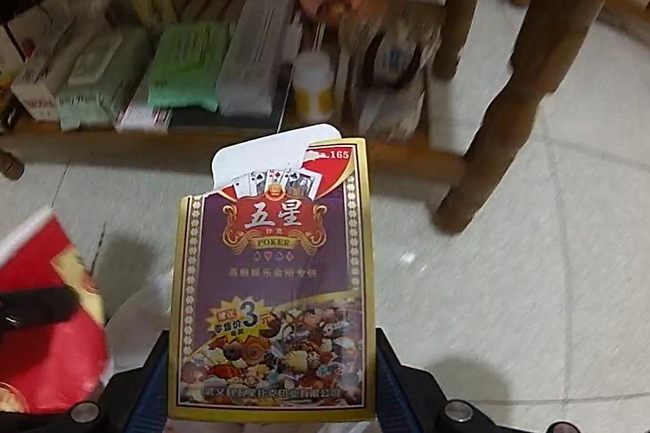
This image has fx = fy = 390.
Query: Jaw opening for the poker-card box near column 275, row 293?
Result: 5.6 centimetres
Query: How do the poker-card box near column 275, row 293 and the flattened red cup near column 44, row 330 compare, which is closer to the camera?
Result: the poker-card box
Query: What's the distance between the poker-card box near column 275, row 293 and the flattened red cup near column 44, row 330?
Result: 12.8 centimetres
